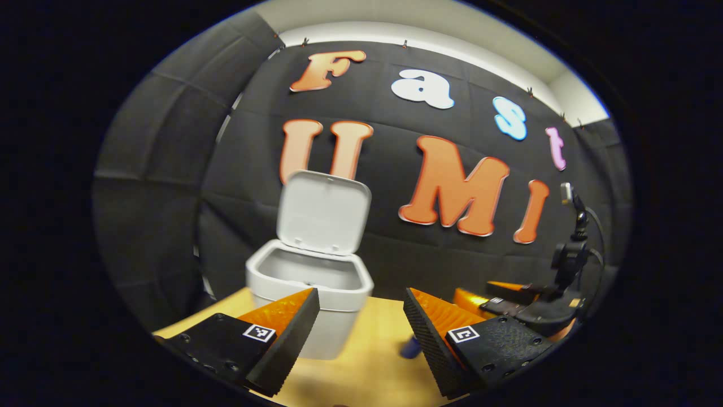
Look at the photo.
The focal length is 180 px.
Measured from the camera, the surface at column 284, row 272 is 17 inches away.
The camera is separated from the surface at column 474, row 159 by 21 inches.
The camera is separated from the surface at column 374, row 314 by 22 inches.
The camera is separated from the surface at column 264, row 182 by 24 inches.
